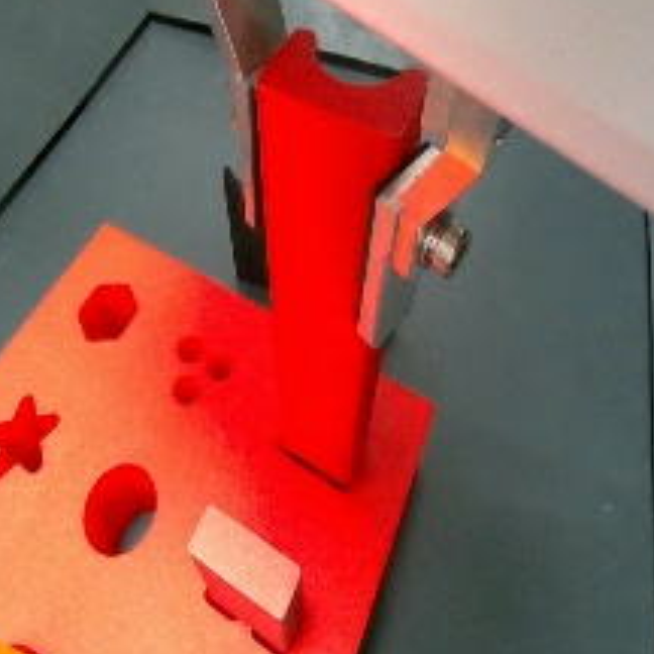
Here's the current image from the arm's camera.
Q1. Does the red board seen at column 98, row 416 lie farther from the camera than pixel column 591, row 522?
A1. No.

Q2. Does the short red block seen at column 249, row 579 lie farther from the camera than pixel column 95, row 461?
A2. No.

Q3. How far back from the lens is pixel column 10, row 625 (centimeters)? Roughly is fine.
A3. 20cm.

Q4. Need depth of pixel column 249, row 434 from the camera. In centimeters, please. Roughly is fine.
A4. 24cm.

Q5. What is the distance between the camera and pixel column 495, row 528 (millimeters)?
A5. 277mm.

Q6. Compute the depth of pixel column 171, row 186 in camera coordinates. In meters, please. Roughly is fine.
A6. 0.40m.

